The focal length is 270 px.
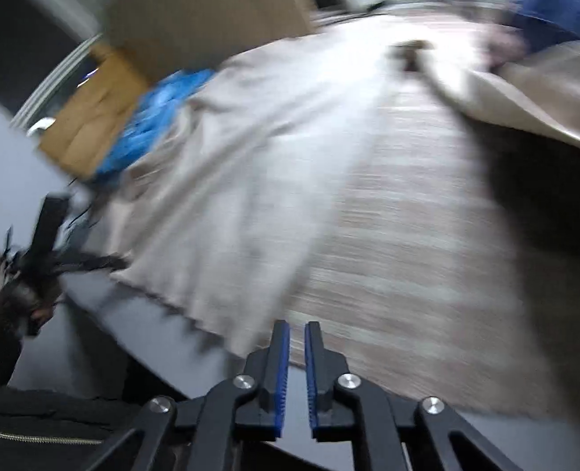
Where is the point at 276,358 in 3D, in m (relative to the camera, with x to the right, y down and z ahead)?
(-0.005, 0.042, 0.087)

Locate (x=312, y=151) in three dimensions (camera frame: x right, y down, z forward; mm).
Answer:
(20, -76, 239)

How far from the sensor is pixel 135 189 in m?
0.375

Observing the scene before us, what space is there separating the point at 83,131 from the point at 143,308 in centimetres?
64.0

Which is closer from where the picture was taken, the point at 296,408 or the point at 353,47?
the point at 296,408

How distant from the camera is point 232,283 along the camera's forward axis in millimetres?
214

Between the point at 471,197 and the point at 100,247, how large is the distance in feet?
1.620

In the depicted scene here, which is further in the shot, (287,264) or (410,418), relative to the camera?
(287,264)

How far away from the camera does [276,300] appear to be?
187 mm

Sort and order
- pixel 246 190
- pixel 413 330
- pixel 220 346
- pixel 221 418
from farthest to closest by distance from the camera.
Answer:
1. pixel 246 190
2. pixel 220 346
3. pixel 413 330
4. pixel 221 418

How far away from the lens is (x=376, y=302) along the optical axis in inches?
6.04

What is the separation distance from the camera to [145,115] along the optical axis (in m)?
0.468

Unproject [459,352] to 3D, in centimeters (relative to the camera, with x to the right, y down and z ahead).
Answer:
(9.2, 6.1, 11.6)

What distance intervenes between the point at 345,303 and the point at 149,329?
0.204 metres

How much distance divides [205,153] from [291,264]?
0.713 feet

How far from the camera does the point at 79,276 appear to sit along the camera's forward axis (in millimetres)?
411

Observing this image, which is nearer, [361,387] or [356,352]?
[361,387]

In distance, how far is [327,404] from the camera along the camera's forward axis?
0.068 m

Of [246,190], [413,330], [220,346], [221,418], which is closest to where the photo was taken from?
[221,418]

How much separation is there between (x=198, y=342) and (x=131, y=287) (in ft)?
0.490

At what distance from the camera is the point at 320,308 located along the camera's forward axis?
169 millimetres

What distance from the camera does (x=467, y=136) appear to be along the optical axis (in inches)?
6.73

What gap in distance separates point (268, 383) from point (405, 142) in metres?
0.197
